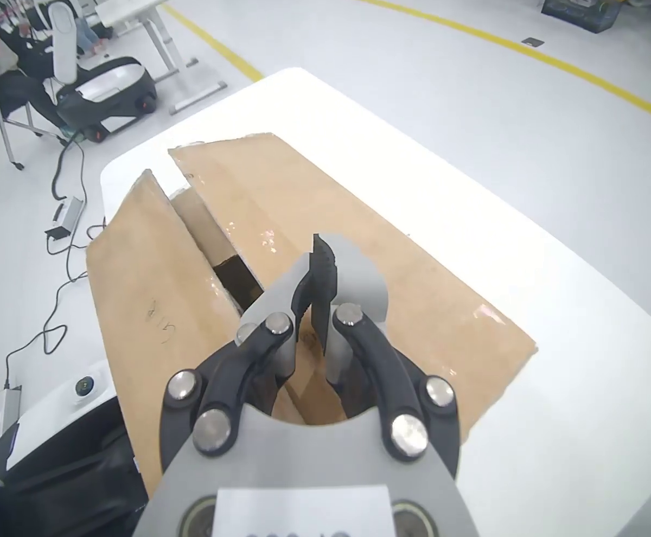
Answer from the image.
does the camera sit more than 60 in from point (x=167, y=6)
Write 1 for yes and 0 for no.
1
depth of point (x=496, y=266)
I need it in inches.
It's roughly 14 in from the lens.
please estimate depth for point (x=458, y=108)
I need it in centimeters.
About 139 cm from the camera.
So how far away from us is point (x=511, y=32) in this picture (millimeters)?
Maybe 1660 mm.
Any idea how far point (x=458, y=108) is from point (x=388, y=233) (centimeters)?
roughly 161 cm
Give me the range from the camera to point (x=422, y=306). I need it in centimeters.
17 cm.
